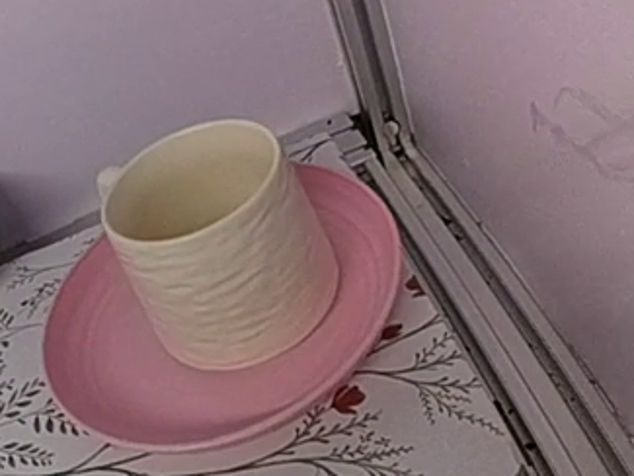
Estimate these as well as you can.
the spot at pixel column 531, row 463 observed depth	26 cm
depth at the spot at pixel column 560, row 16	22 cm
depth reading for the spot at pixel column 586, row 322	30 cm
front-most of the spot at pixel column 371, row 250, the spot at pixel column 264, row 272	the spot at pixel column 264, row 272
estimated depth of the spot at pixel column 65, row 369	33 cm
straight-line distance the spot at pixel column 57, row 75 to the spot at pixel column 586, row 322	36 cm
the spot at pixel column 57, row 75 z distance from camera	43 cm
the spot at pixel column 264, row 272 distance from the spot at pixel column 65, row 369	13 cm
